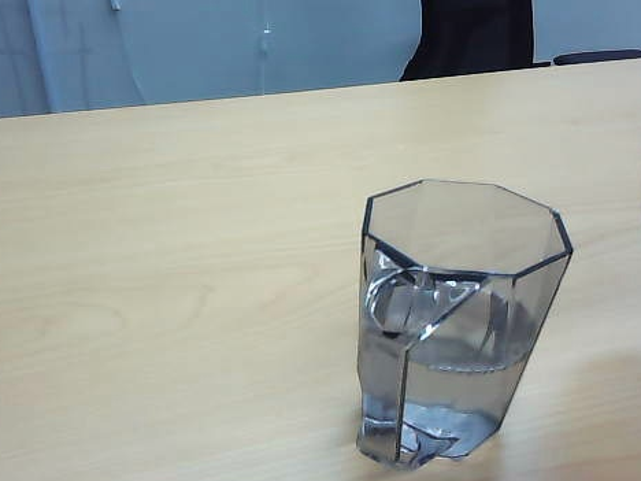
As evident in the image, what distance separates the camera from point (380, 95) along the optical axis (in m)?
0.732

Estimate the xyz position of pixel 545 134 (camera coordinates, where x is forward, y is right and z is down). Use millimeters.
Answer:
(629, 221, -103)

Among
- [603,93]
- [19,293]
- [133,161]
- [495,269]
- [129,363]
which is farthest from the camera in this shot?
[603,93]

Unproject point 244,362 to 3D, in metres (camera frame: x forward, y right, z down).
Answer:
(0.326, -0.040, 0.065)

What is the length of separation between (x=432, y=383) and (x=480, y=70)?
1.379 metres

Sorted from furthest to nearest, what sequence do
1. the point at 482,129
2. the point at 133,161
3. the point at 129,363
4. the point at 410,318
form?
the point at 482,129 → the point at 133,161 → the point at 129,363 → the point at 410,318

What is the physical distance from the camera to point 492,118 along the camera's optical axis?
2.202ft

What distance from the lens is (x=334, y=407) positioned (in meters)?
0.300

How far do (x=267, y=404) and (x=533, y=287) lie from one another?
14.2 cm

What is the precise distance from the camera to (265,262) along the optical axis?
16.27 inches

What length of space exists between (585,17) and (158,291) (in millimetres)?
2189

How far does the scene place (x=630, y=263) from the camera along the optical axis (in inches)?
16.64

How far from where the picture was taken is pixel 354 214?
1.560 feet

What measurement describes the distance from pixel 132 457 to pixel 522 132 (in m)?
0.505

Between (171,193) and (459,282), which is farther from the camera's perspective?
(171,193)

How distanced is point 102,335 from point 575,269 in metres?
0.301

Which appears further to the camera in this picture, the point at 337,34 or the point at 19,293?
the point at 337,34

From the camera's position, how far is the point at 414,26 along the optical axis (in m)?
1.969

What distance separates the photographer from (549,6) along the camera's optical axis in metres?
2.111

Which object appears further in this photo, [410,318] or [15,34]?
[15,34]

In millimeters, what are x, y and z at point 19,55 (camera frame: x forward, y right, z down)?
(1634, -785, -482)

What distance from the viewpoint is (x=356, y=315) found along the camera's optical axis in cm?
36.4

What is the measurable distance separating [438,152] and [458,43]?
108.7 centimetres
